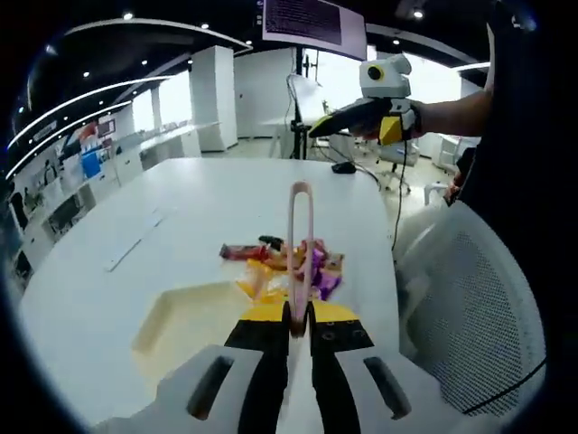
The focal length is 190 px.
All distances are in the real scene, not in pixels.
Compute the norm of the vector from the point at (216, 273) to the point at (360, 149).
413.9 centimeters.
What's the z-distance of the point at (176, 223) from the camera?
42.9 centimeters.
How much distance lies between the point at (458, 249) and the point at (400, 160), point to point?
233.7 centimeters.
